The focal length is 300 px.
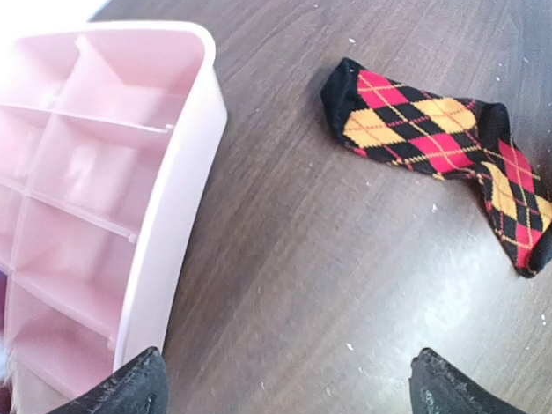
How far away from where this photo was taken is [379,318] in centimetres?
19.7

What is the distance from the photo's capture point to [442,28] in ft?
0.750

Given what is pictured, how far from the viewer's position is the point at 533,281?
189 mm

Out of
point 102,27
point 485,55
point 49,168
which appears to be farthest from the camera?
point 485,55

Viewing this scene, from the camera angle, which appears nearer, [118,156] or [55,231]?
[55,231]

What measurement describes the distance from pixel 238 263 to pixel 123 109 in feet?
0.558

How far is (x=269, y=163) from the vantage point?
8.63 inches

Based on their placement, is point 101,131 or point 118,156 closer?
point 101,131

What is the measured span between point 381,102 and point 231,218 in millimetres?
148

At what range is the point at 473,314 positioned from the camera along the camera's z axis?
0.191 m

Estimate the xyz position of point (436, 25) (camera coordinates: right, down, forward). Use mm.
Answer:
(158, -184, 230)

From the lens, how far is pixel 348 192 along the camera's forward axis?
212 mm

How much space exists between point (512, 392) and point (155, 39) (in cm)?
40.6

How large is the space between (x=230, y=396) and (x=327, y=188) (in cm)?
17.7

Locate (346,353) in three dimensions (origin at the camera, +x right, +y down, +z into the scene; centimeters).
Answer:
(5.1, 10.7, 19.5)

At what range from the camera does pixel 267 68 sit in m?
0.232

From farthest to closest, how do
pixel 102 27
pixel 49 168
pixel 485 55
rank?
pixel 485 55 > pixel 49 168 > pixel 102 27

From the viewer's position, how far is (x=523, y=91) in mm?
214

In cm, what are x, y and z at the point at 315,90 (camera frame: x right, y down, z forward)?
(3.1, -9.4, 22.6)

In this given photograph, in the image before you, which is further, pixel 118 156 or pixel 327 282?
pixel 118 156

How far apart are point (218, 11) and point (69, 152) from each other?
7.45 inches

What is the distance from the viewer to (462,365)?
18.5cm

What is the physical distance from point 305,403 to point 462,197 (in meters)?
0.203
